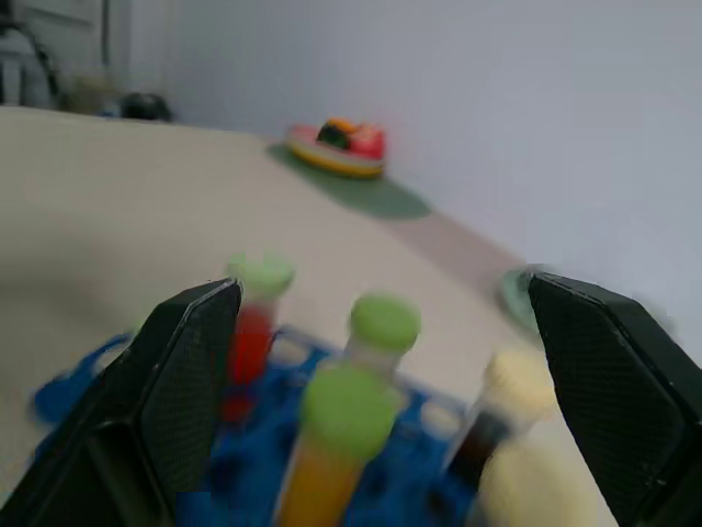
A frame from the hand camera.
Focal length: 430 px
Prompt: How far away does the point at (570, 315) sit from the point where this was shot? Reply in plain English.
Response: The distance from the camera to the point at (570, 315) is 3.2 in.

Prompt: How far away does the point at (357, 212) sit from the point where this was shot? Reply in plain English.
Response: The distance from the camera to the point at (357, 212) is 25.9 in.

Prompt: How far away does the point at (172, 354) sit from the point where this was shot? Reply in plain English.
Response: The distance from the camera to the point at (172, 354) is 2.6 in.

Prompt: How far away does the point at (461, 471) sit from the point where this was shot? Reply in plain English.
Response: The distance from the camera to the point at (461, 471) is 8.7 in.

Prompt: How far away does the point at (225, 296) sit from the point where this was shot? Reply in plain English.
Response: The distance from the camera to the point at (225, 296) is 3.6 in.

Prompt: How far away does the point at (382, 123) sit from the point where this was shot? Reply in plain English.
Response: The distance from the camera to the point at (382, 123) is 32.5 in.

